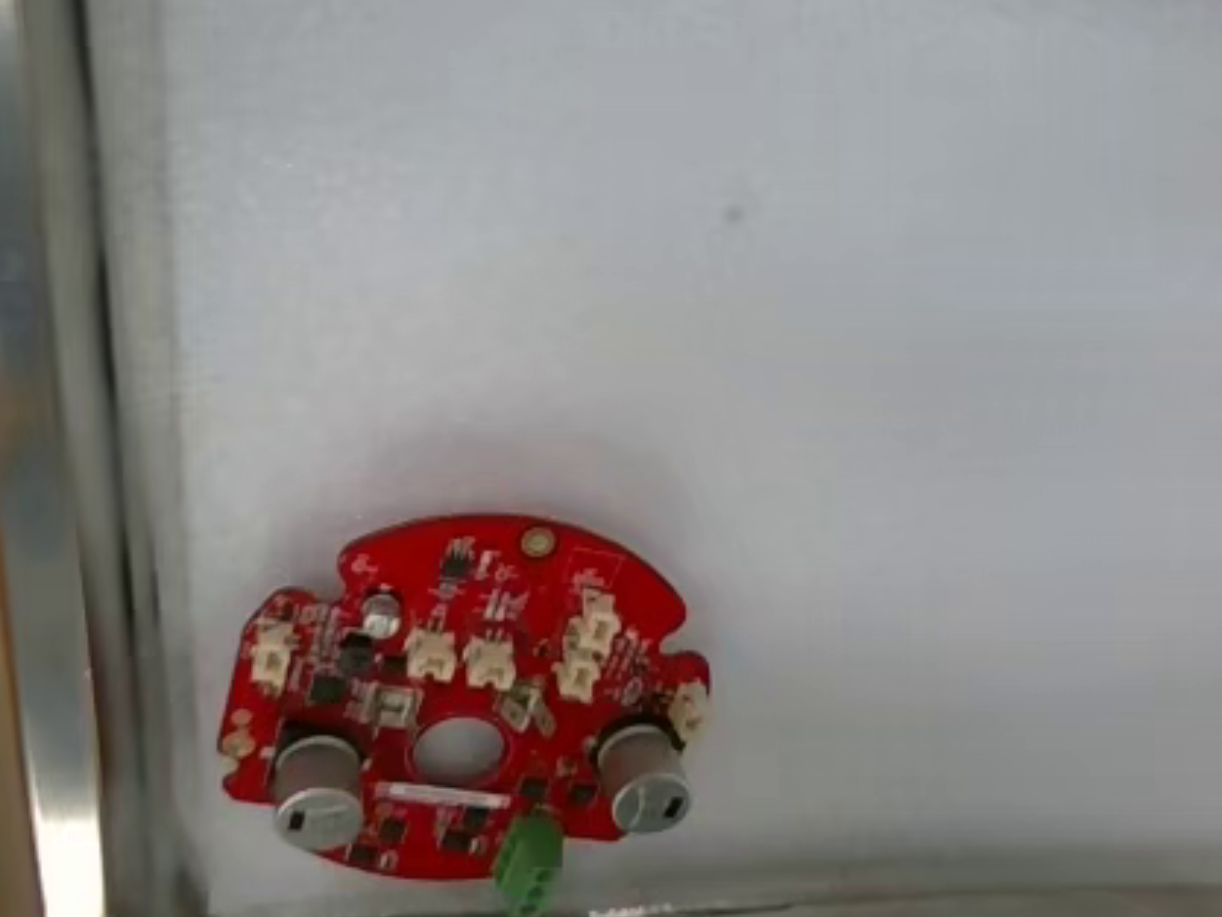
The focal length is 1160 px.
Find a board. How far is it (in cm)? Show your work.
Pixel: (458, 698)
Endpoints: (227, 698), (707, 698)
Size in the image = 707 - 227 = 480 px
Actual size ≈ 9.2 cm
Depth = focal length * actual size / size in the image = 1160 * 9.2 / 480 = 22.2 cm
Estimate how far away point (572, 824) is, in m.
0.243
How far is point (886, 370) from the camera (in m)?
0.221
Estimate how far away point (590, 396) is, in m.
0.212
